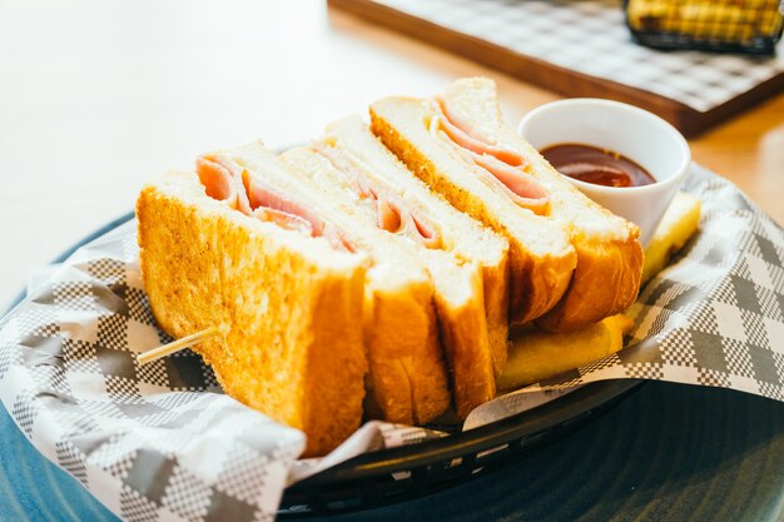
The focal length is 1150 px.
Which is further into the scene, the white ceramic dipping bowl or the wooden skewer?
the white ceramic dipping bowl

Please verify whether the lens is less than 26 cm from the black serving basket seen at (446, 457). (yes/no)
no

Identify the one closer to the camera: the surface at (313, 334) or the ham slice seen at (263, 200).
the surface at (313, 334)

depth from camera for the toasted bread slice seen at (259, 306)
approximately 43.0 cm

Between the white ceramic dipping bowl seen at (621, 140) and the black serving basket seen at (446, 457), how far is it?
approximately 20.7 cm

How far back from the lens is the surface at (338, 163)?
approximately 49.2 cm

